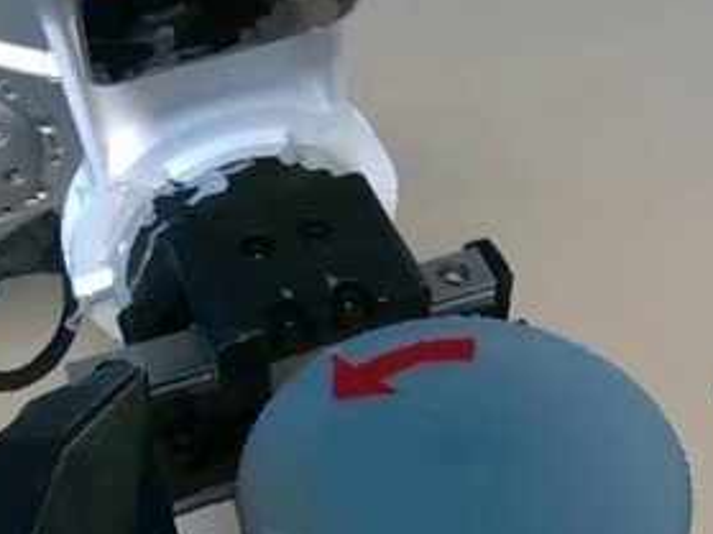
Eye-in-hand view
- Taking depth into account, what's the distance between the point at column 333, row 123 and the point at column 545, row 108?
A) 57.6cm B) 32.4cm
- B) 32.4cm
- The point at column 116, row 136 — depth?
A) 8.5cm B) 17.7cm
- B) 17.7cm
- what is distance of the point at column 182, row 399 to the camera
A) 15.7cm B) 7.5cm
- A) 15.7cm
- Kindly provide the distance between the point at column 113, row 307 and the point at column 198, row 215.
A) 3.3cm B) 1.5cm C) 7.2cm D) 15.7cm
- A) 3.3cm
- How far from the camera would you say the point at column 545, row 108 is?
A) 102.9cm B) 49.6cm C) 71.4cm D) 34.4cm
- B) 49.6cm
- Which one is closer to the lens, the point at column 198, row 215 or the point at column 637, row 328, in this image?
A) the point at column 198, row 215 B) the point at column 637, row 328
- A) the point at column 198, row 215
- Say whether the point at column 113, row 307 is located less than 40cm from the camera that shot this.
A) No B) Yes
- B) Yes
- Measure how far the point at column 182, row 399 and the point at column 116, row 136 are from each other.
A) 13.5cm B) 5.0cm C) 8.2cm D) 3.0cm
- B) 5.0cm
